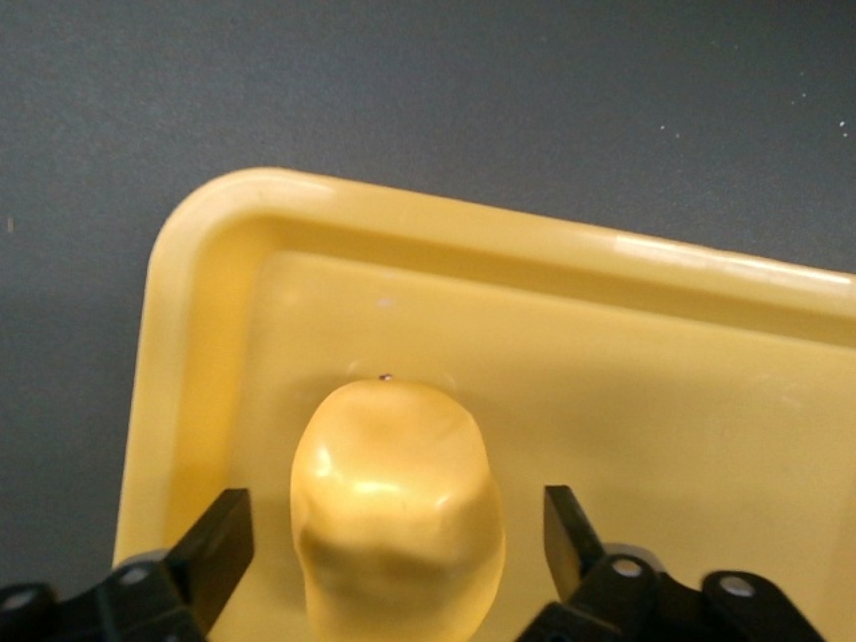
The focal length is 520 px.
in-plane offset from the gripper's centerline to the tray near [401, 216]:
Right: 0.0 centimetres / up: 9.8 centimetres.
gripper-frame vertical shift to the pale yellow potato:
Up: 1.1 centimetres.
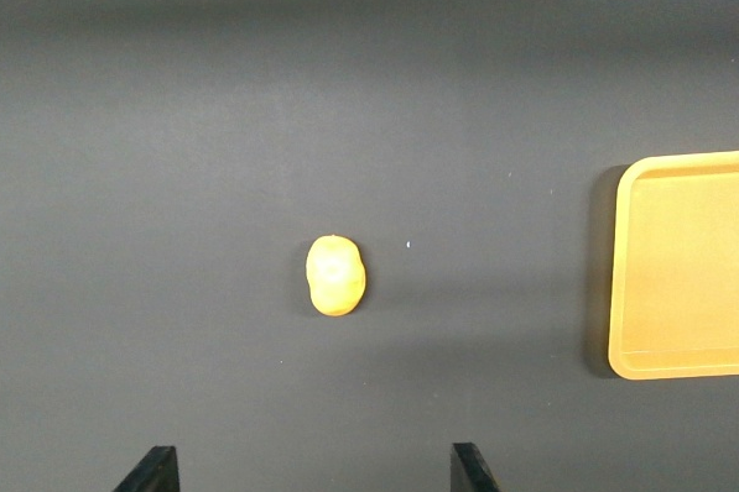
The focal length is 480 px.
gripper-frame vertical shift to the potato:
Up: 5.1 centimetres.
